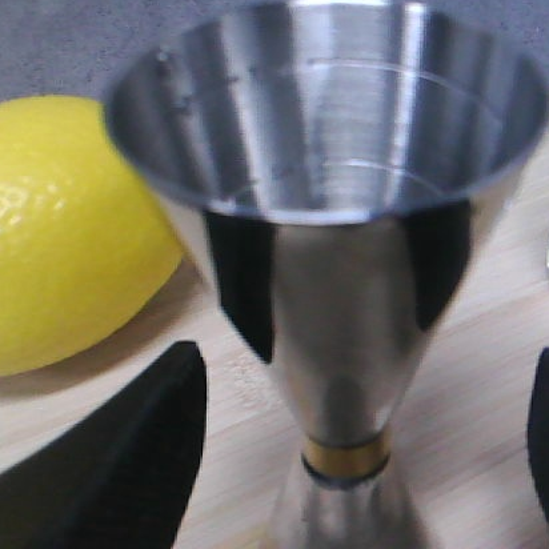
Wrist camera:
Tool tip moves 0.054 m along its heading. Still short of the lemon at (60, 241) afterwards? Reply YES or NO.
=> NO
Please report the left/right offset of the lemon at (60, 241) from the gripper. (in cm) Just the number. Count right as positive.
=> -7
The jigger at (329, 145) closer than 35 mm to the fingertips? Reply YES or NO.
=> NO
